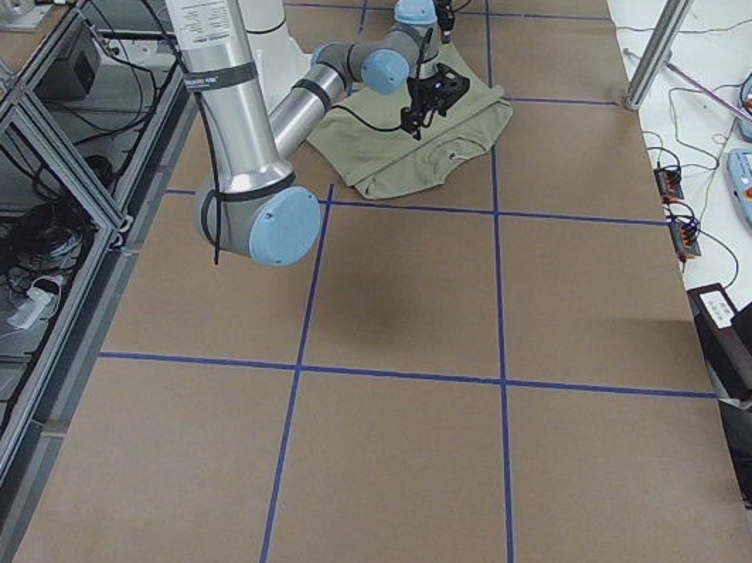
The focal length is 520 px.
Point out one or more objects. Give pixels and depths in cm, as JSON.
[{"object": "black box device", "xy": [75, 71], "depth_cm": 243.0}]
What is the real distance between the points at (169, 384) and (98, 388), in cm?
13.2
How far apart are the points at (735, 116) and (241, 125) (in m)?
1.487
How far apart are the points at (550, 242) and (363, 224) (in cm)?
42.9
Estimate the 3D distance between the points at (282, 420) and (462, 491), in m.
0.343
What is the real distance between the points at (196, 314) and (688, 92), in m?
1.553
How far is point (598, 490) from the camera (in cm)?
89.7
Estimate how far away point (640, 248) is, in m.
1.181
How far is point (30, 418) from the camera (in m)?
1.696
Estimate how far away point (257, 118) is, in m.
0.690
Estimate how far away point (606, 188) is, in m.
1.277
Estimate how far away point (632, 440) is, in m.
0.943
